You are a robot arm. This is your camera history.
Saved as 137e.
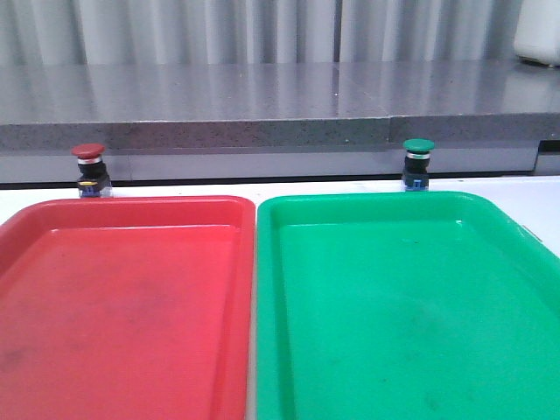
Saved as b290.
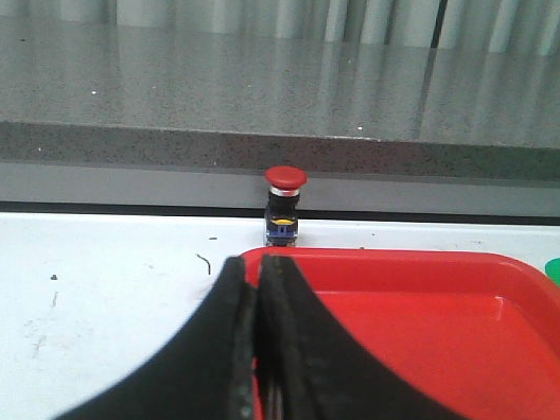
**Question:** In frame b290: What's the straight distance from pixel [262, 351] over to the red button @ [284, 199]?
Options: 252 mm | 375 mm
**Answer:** 375 mm

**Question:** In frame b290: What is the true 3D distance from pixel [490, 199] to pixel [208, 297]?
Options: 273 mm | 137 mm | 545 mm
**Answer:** 545 mm

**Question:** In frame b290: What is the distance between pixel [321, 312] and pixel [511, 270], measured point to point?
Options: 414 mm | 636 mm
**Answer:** 414 mm

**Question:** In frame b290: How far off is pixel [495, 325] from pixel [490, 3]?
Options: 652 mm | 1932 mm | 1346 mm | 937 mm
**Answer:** 937 mm

